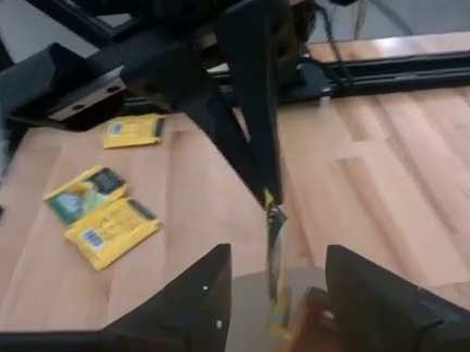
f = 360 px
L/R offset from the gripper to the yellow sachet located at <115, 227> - 0.144 m to the left
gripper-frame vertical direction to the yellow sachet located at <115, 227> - down
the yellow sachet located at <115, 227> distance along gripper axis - 0.224 m
